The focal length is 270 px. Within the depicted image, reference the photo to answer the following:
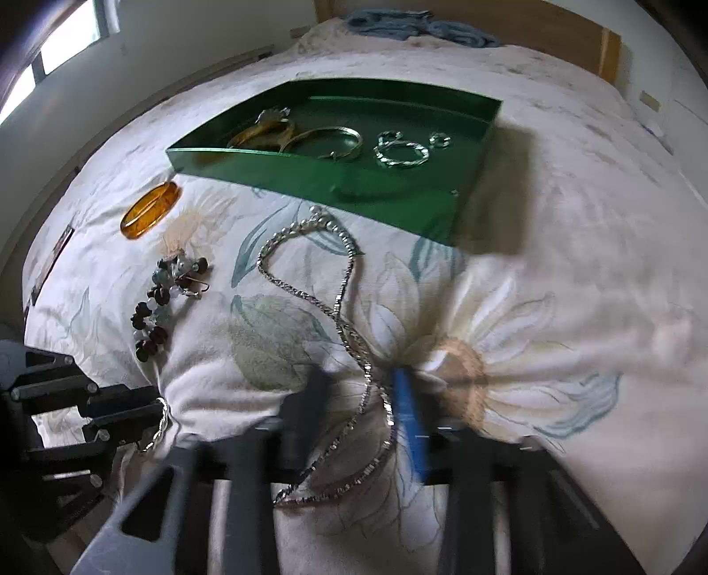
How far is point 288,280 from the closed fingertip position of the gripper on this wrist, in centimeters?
6.0

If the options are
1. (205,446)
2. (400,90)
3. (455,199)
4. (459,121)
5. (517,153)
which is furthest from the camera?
(400,90)

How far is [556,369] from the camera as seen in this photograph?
92mm

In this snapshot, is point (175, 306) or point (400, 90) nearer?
point (175, 306)

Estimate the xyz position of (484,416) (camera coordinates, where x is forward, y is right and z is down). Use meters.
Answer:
(0.088, 0.046, 0.043)

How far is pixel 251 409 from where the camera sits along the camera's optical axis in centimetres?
9.9

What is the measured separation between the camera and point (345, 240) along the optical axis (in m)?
0.144

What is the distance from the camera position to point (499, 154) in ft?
0.607

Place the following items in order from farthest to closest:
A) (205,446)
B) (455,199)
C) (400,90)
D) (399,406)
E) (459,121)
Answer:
1. (400,90)
2. (459,121)
3. (455,199)
4. (399,406)
5. (205,446)

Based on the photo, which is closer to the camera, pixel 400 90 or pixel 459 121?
pixel 459 121

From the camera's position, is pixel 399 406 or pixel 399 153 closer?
pixel 399 406

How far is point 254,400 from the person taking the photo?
0.101 m

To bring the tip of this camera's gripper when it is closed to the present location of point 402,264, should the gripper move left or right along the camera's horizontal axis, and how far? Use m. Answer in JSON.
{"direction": "right", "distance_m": 0.020}

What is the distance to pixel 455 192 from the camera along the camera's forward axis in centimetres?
11.3

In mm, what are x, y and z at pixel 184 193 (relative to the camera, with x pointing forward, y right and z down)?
(198, -161, -99)

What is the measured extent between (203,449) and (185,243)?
144 mm

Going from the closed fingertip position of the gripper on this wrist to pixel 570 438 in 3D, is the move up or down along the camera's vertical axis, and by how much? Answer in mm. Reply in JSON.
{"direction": "down", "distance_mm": 19}

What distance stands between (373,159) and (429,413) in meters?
0.178

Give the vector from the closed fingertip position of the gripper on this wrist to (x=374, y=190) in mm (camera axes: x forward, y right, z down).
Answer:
(6, 6, -95)

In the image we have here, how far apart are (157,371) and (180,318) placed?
3.2 centimetres

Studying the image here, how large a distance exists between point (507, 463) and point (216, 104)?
694 mm

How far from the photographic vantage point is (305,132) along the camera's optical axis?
0.233 m

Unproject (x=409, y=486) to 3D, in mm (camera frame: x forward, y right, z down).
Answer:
(79, 17, 65)

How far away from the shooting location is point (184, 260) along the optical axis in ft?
0.472

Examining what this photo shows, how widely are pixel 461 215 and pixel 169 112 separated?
3.016ft

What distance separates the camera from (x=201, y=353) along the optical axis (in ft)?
0.375

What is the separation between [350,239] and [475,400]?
0.330ft
